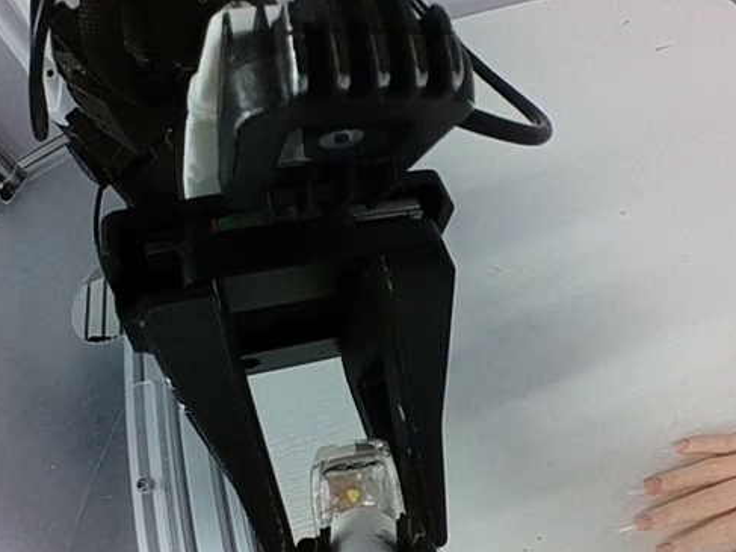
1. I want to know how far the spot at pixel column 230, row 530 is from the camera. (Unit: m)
0.308
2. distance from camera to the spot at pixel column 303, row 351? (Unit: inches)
6.6
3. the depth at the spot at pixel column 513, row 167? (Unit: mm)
435
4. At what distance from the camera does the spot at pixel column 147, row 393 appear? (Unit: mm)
372
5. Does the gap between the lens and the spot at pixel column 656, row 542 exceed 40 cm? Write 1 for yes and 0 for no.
0
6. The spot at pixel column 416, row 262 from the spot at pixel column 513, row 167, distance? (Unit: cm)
33.3
